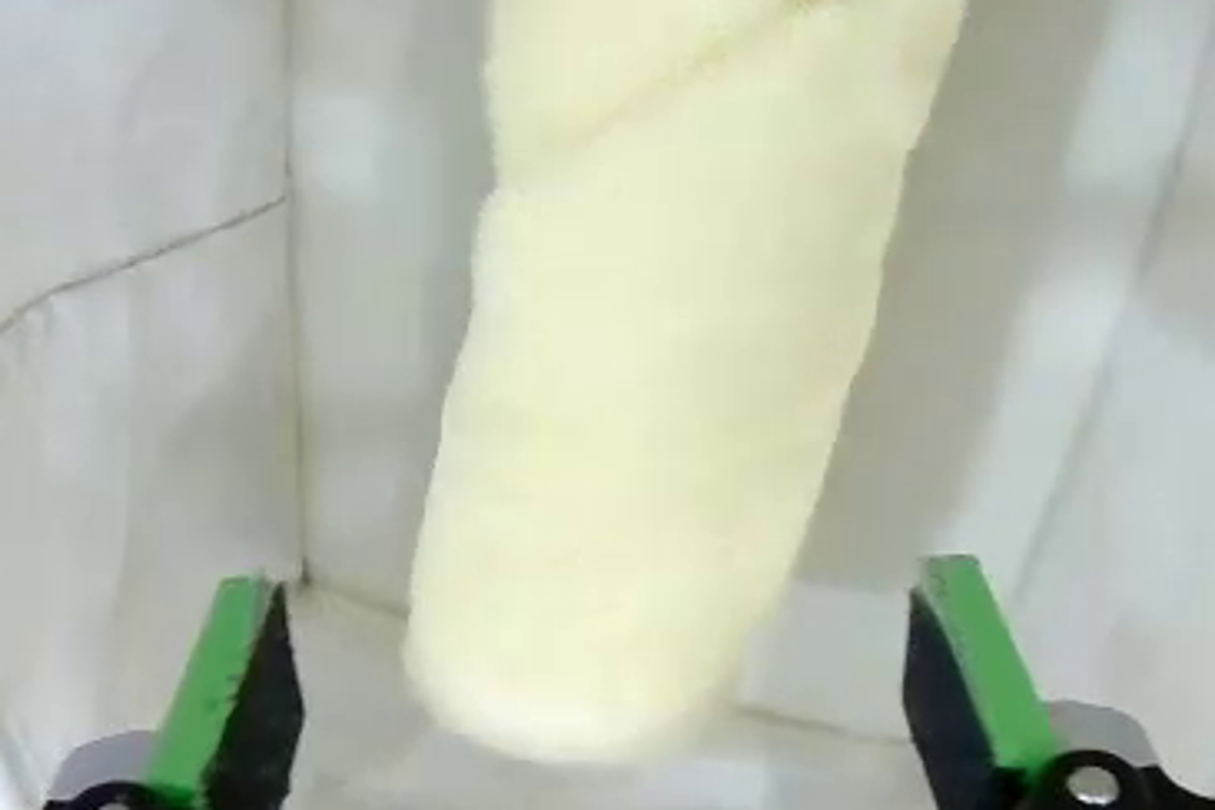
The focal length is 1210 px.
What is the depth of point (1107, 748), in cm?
10.5
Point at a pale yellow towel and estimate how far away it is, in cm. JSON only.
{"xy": [698, 174], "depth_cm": 18.4}
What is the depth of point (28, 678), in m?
0.224
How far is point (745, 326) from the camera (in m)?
0.198
